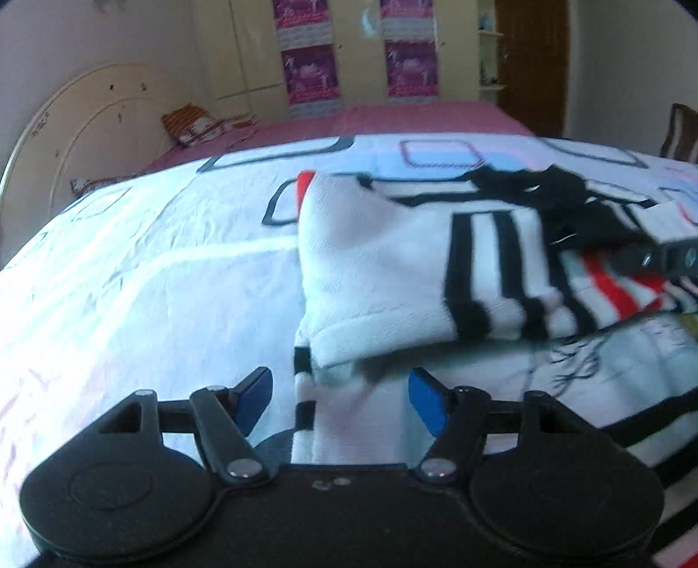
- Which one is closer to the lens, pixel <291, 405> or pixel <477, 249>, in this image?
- Pixel <291, 405>.
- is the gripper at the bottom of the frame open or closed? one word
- Open
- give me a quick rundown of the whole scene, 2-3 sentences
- A black gripper with blue pads is at the bottom of the view, facing a white knit garment with black stripes and red bits, lying on a pale printed surface. At the right edge, part of another dark gripper or tool reaches over the fabric. Behind are a reddish-pink covered surface, a curved cream panel, cream cupboard doors with purple posters on them, and a brown door.
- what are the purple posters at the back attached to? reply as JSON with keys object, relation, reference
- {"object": "purple posters", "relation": "on", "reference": "cream cupboard doors"}
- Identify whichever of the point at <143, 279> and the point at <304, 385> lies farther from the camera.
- The point at <143, 279>.
